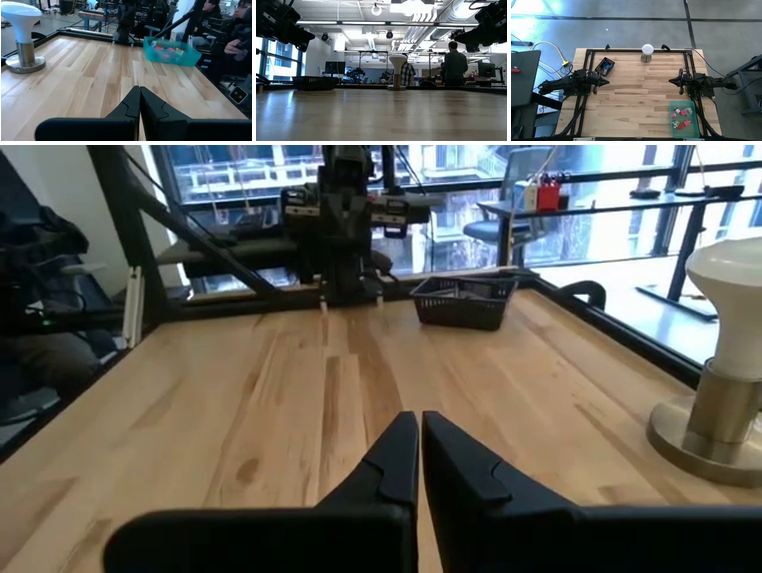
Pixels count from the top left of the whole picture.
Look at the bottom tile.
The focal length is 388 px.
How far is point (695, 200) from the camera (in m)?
2.43
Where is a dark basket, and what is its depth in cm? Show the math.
Pixel: (465, 300)
Opposite edges: (414, 301), (505, 304)
Span in pixels = √((505 - 414)² + (304 - 301)²) = 91 px
Physical span ≈ 14.1 cm
Depth = focal length · physical span / span in pixels = 388 · 14.1 / 91 = 60.1 cm
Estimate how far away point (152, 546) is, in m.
0.04
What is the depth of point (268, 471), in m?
0.35
